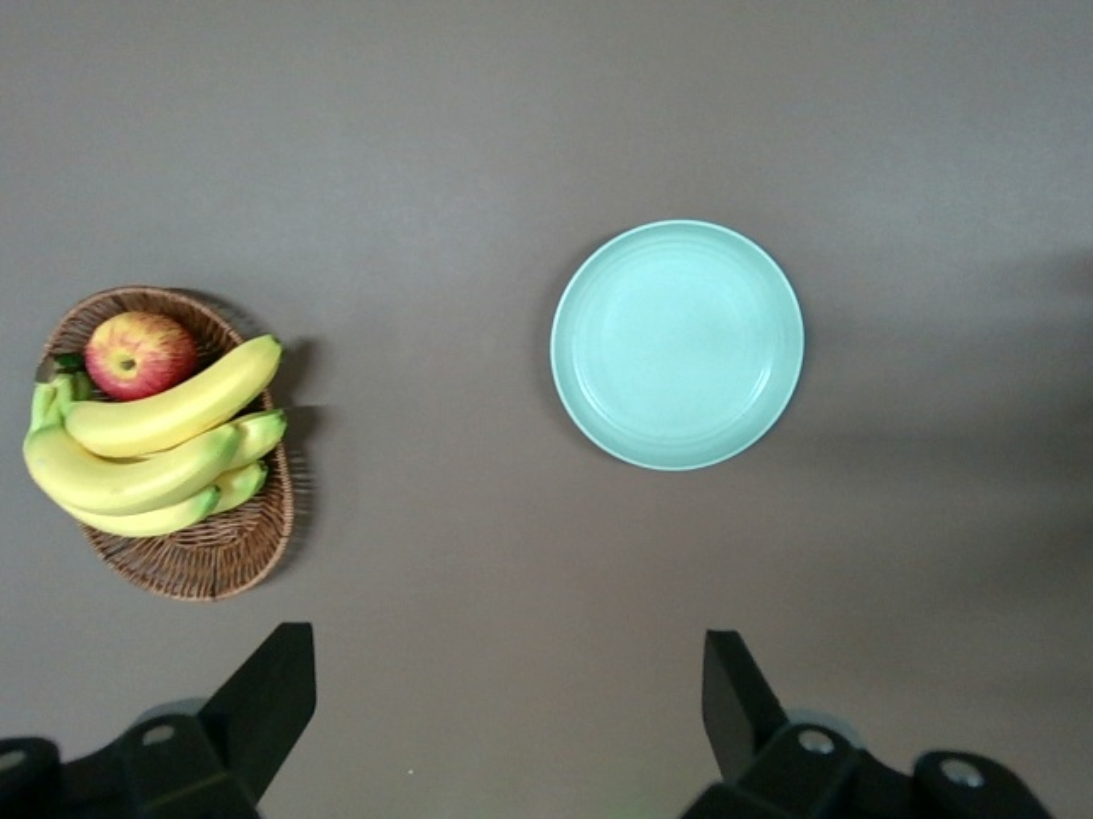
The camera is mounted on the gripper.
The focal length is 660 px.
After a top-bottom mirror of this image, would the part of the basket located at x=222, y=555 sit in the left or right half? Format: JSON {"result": "left"}
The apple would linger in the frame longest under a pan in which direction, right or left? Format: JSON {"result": "left"}
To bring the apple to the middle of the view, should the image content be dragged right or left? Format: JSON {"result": "right"}
